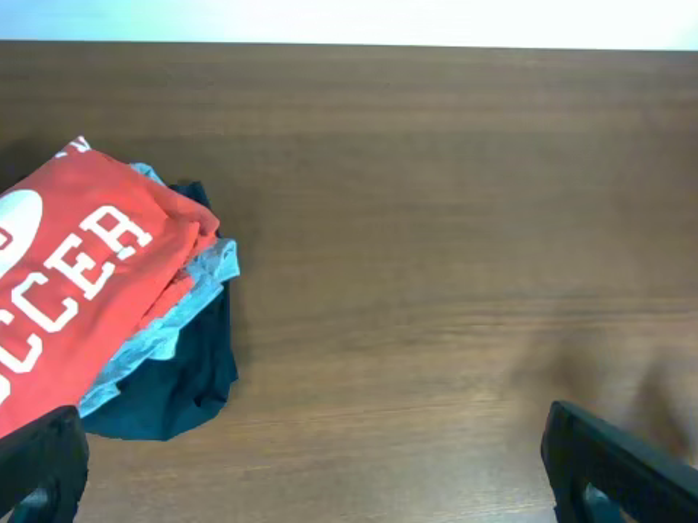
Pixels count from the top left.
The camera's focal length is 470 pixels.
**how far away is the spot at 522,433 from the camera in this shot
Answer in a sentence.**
In camera coordinates, the spot at 522,433 has a depth of 49.1 cm.

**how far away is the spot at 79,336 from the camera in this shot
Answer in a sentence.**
In camera coordinates, the spot at 79,336 has a depth of 34.2 cm.

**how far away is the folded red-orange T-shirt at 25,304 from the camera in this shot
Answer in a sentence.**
In camera coordinates, the folded red-orange T-shirt at 25,304 has a depth of 34.3 cm.

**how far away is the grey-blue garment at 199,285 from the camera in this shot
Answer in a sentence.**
In camera coordinates, the grey-blue garment at 199,285 has a depth of 42.9 cm.

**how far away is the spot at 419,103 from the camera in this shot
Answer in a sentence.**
In camera coordinates, the spot at 419,103 has a depth of 63.1 cm.

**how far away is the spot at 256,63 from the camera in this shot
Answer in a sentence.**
In camera coordinates, the spot at 256,63 has a depth of 61.0 cm.

